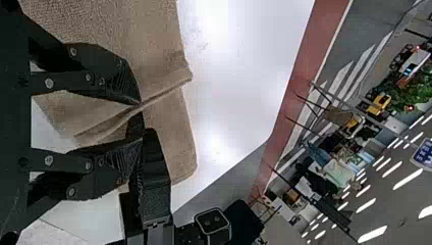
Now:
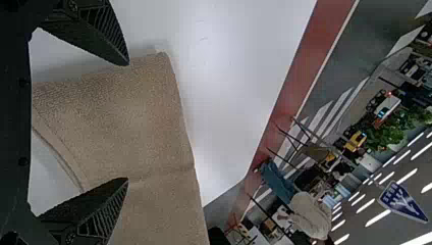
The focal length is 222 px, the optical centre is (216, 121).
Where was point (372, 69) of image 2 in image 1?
[397, 21]
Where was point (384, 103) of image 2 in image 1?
[411, 59]
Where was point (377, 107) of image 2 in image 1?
[403, 65]
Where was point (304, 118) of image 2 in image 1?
[323, 82]
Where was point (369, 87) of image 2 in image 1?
[393, 42]
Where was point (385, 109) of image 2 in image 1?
[412, 66]
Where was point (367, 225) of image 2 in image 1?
[394, 188]
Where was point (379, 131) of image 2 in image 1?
[405, 90]
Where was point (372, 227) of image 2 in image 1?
[400, 189]
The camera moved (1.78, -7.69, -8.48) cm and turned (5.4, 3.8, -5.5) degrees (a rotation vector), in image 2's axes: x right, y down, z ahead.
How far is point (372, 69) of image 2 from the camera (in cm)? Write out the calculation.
In image 1: (397, 21)
Lens distortion: small
Corrected for the turn = (397, 21) rotated by (-5.4, -3.8, 5.5) degrees = (375, 65)
Disparity in y = 65 - 69 = -4 px, too small to triangulate
Depth by eye ≈ 504.0 cm
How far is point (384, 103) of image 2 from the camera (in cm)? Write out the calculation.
In image 1: (411, 59)
Lens distortion: small
Corrected for the turn = (411, 59) rotated by (-5.4, -3.8, 5.5) degrees = (387, 100)
Disparity in x = 387 - 384 = 3 px, too small to triangulate
Depth by eye ≈ 730.1 cm
